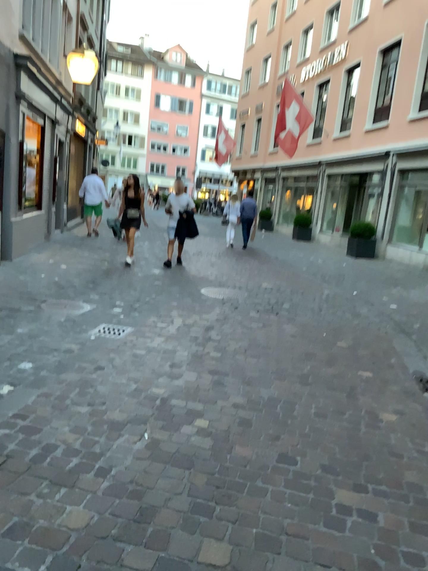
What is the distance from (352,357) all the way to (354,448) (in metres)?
1.64

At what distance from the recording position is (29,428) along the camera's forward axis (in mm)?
2424

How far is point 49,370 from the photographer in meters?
3.19

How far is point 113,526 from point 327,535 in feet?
2.71

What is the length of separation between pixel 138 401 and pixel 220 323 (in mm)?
2022

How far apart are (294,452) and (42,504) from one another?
123 cm

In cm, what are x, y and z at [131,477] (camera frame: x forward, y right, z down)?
(209, -36, 87)

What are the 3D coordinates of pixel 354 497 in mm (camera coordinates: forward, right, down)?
(2119, 630, 972)

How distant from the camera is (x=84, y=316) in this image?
4574 mm

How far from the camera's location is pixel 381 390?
3.46 meters

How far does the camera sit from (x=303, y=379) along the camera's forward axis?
350cm

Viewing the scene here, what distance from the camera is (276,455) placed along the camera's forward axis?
240 cm

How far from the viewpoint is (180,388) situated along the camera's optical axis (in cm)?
312

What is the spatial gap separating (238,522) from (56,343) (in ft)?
7.66

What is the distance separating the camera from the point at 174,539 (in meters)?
1.75

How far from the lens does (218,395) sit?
3.07 m

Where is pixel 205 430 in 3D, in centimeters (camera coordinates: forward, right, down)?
(259, -4, 82)
